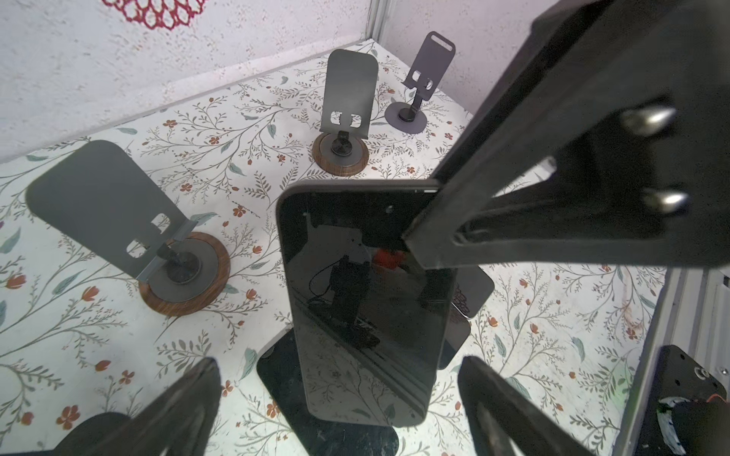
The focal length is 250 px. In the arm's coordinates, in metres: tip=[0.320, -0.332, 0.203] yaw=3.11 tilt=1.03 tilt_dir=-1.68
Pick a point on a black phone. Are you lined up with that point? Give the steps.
Black phone: pixel (371, 306)
Going straight down, the gripper lands at: (328, 380)
Offset right in the image: about 0.014 m
Offset up in the image: about 0.025 m
Image right, in the arm's axes = (cos(yaw), sin(yaw)) = (cos(3.11), sin(3.11)) = (-1.000, 0.032)
Image up, in the arm's axes = (-sin(yaw), cos(yaw)) = (-0.032, -1.000)
Move = offset right * image right + offset up * image up = 0.014 * (-1.000, 0.032) + 0.025 * (-0.032, -1.000) = (-0.015, -0.025) m
Target = tip + move = (0.320, -0.332) + (-0.015, -0.025) = (0.305, -0.357) m
Distance to move = sqrt((-0.015)^2 + (-0.025)^2) = 0.029 m
Lined up (within 0.02 m)? 0.029 >= 0.02, so no
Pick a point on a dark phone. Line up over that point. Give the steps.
Dark phone: pixel (325, 437)
Going straight down, the gripper lands at: (328, 380)
Offset right in the image: about 0.010 m
Offset up in the image: about -0.037 m
Image right, in the arm's axes = (cos(yaw), sin(yaw)) = (cos(3.11), sin(3.11)) = (-1.000, 0.032)
Image up, in the arm's axes = (-sin(yaw), cos(yaw)) = (-0.032, -1.000)
Move = offset right * image right + offset up * image up = 0.010 * (-1.000, 0.032) + (-0.037) * (-0.032, -1.000) = (-0.009, 0.037) m
Target = tip + move = (0.320, -0.332) + (-0.009, 0.037) = (0.311, -0.295) m
Distance to move = sqrt((-0.009)^2 + 0.037^2) = 0.038 m
Lined up before the move (within 0.02 m)? 0.038 >= 0.02, so no
